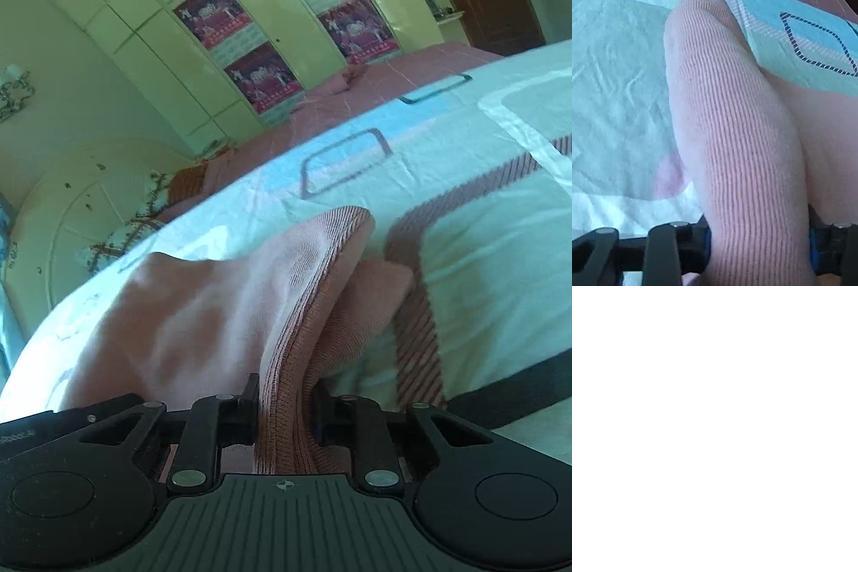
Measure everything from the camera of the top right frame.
- The spot at pixel <631, 217> and the small pink knit garment near <739, 131>: distance?
- 79 mm
- Need depth of the small pink knit garment near <739, 131> from the camera.
- 144 mm
- How far back from the lens is the spot at pixel <619, 220>?
- 173 mm
